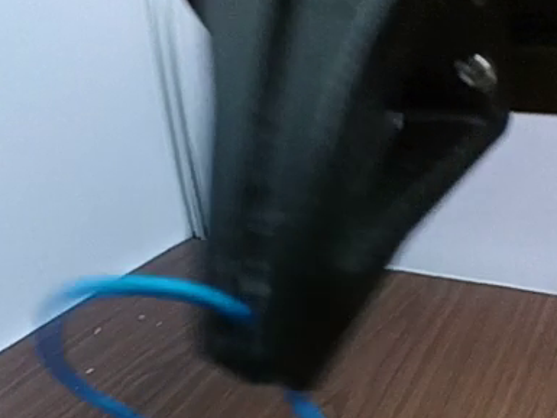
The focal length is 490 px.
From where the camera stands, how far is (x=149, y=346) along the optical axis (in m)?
0.519

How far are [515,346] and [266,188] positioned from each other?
449 mm

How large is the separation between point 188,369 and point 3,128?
40.0 cm

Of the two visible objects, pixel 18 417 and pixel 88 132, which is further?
pixel 88 132

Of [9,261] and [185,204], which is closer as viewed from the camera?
[9,261]

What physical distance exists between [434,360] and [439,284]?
15.4cm

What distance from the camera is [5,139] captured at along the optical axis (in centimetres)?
57.8

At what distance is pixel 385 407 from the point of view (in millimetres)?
374

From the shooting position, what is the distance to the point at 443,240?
2.032ft

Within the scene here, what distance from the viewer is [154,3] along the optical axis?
75.7 cm

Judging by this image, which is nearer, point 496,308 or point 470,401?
point 470,401

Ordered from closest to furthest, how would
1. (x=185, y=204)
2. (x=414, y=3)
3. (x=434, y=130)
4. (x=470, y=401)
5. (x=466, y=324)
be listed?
(x=414, y=3)
(x=434, y=130)
(x=470, y=401)
(x=466, y=324)
(x=185, y=204)

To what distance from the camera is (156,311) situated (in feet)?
1.957

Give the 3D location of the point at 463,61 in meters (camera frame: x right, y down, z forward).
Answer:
(0.032, -0.026, 0.078)

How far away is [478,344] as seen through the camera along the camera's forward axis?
0.432m

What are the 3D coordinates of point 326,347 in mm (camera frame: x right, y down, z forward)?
(6, 17, 57)

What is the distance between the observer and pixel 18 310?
0.597m

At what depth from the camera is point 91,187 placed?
2.292 feet

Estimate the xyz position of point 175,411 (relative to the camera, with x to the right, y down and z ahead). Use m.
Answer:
(-0.096, 0.180, 0.407)

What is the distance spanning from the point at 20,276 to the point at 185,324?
252 mm

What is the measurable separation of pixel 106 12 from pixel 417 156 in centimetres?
74.0

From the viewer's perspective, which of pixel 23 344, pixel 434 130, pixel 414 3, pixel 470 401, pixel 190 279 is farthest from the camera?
pixel 190 279

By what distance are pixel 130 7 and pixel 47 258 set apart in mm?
411
